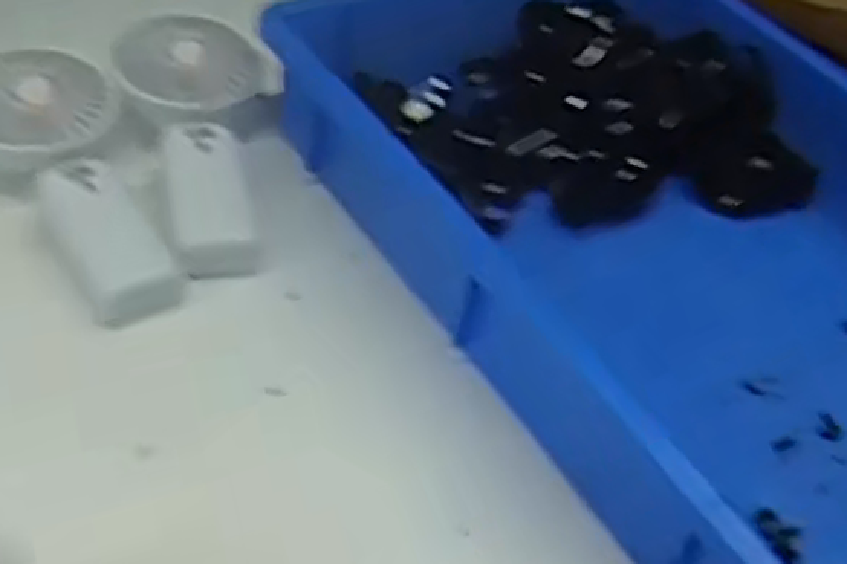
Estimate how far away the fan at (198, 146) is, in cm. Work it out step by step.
Opposite edges: (172, 12), (257, 269)
True size ≈ 14.7 cm
Size in pixels = √((257 − 172)² + (269 − 12)²) = 271 px
Focal length ≈ 1130 px
Distance = focal length × true size ÷ size in pixels = 1130 × 14.7 ÷ 271 = 61.3 cm
